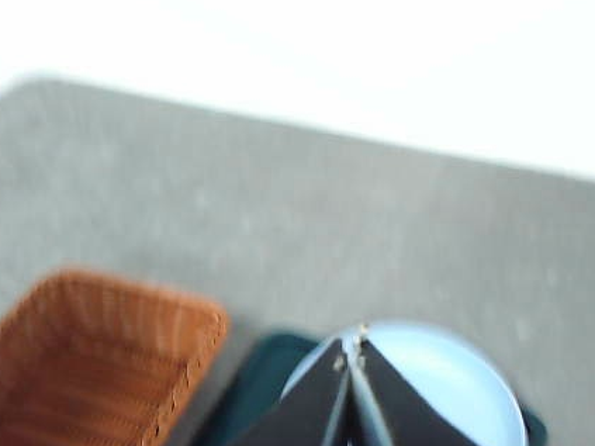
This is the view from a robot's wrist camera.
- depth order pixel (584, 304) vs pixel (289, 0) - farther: pixel (289, 0)
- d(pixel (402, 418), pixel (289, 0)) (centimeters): 75.6
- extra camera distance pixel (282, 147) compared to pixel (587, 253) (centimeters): 19.0
